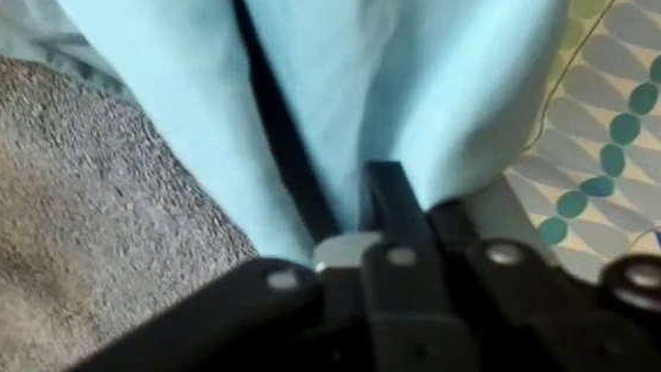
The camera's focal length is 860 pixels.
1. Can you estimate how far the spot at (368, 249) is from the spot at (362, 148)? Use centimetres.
~4.0 cm
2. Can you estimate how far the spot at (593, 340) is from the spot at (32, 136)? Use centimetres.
~28.1 cm
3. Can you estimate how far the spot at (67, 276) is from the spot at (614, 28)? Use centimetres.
~30.0 cm
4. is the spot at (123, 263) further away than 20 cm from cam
Yes
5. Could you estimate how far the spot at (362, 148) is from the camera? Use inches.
Estimated at 6.7 in.
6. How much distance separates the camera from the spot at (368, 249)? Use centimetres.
Maybe 13.4 cm.
